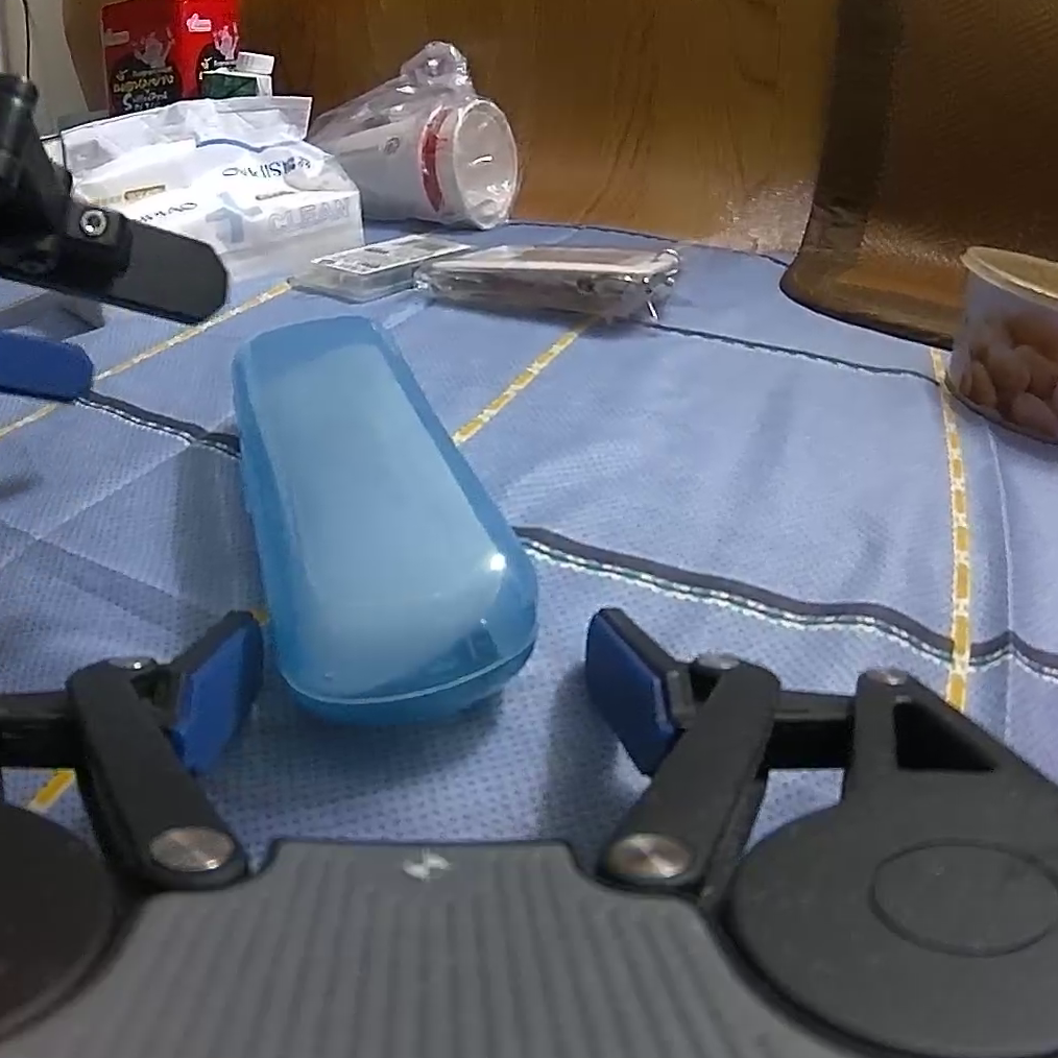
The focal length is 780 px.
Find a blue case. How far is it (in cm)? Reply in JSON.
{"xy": [402, 593], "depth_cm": 12.4}
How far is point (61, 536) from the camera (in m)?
0.20
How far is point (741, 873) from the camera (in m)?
0.05
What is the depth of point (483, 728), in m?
0.14
